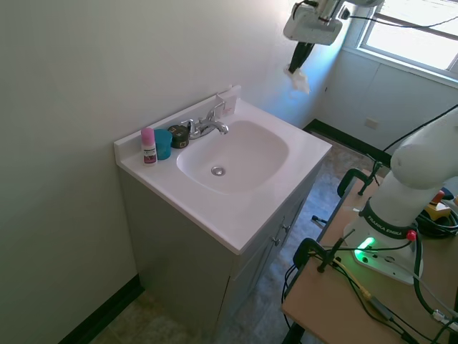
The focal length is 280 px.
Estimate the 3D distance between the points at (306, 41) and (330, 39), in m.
0.09
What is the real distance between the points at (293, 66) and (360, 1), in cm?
24.8
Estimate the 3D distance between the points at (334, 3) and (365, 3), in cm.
8.3
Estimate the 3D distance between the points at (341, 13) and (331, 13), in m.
0.05
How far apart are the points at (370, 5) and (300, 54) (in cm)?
20.7
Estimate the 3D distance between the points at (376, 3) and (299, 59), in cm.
23.2
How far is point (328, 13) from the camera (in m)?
0.73
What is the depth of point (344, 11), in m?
0.76
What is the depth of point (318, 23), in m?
0.77
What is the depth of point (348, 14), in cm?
78.3
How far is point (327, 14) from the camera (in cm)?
73.4
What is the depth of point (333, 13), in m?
0.73
